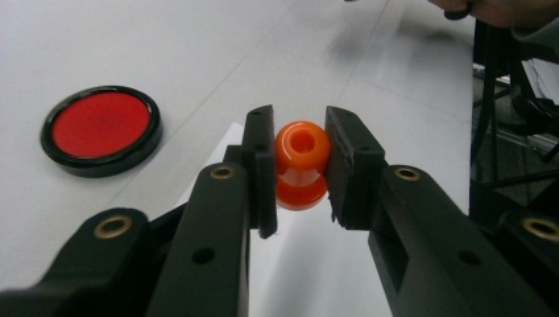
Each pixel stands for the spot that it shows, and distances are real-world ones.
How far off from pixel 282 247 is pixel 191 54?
0.185 metres

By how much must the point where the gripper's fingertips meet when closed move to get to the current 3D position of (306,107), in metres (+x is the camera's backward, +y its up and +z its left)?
(-0.119, 0.036, -0.017)

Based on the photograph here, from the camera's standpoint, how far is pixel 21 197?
0.522ft

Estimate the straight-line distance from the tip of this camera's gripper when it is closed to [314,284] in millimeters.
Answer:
83

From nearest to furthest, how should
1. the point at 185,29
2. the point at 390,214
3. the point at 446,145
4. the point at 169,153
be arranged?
1. the point at 390,214
2. the point at 169,153
3. the point at 446,145
4. the point at 185,29

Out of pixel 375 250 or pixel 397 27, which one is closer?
pixel 375 250

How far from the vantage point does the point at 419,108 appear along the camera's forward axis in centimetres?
24.1

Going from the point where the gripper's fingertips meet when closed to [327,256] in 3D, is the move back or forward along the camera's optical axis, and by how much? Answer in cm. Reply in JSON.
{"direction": "forward", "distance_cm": 5.0}

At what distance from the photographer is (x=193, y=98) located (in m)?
0.219

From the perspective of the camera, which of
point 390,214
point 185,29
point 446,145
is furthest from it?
point 185,29

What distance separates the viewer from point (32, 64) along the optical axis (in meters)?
0.222

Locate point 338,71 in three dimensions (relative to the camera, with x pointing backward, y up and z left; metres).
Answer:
(-0.258, 0.078, -0.053)

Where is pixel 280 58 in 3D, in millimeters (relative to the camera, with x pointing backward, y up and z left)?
(-260, 91, 0)

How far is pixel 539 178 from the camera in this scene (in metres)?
0.923

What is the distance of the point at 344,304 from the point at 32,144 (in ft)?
0.689

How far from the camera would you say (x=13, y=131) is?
0.184 meters

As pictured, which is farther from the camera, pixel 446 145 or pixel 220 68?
pixel 220 68

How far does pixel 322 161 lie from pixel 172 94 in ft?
0.535

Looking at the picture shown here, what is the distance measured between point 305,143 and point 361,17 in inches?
11.14

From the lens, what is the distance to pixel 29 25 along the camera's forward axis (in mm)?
249

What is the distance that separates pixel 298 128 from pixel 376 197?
35mm

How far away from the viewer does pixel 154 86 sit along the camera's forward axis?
222 millimetres

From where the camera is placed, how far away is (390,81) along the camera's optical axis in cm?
25.9

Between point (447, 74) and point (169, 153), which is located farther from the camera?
point (447, 74)

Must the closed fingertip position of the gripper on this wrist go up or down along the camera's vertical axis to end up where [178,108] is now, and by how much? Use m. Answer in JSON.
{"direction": "up", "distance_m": 0.032}

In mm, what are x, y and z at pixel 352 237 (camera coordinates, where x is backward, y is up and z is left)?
(-166, -46, -42)

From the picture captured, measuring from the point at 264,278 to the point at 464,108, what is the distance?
0.223 meters
